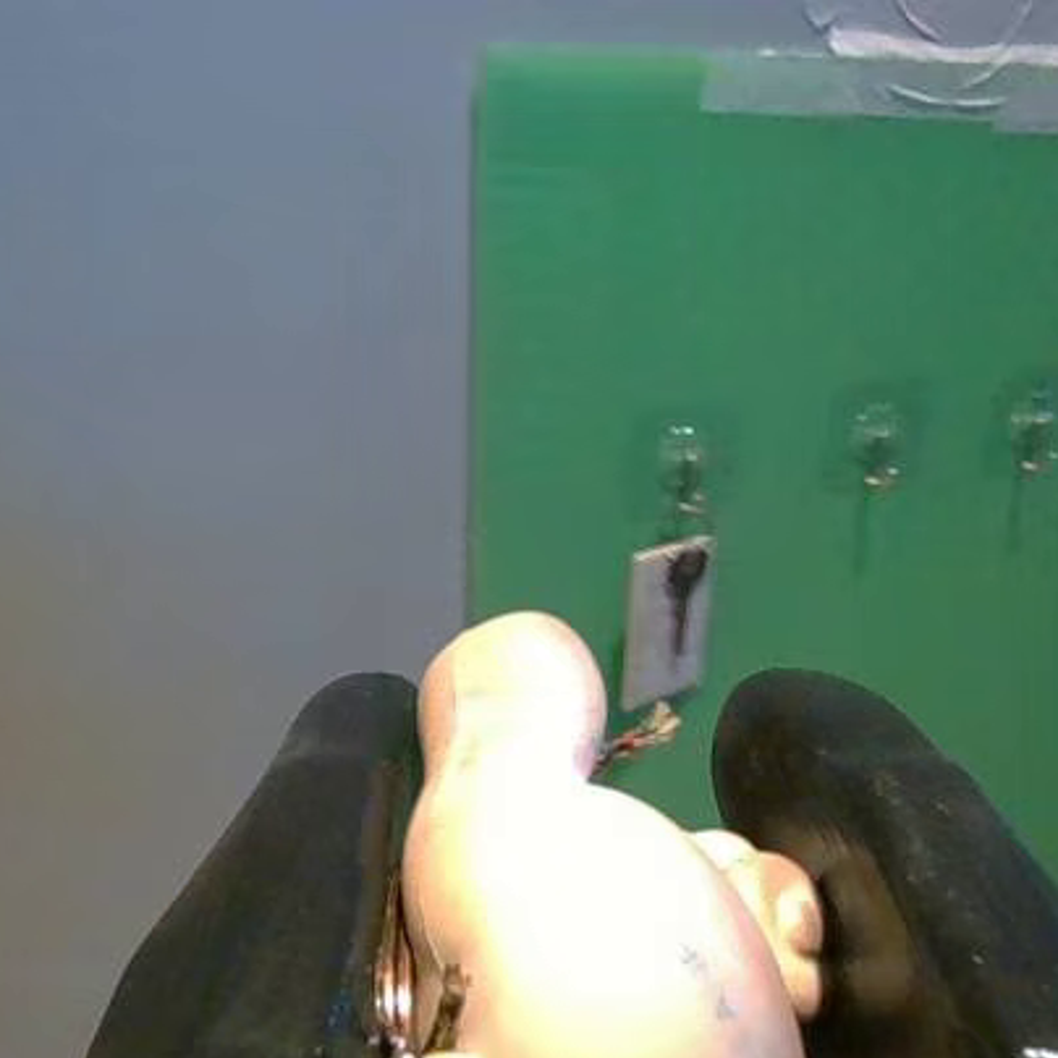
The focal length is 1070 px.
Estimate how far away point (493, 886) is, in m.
0.065
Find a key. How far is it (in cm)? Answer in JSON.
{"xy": [687, 564], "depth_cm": 50.0}
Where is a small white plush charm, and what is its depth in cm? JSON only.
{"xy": [629, 954], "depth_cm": 6.1}
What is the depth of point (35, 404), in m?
0.406
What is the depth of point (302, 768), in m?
0.079
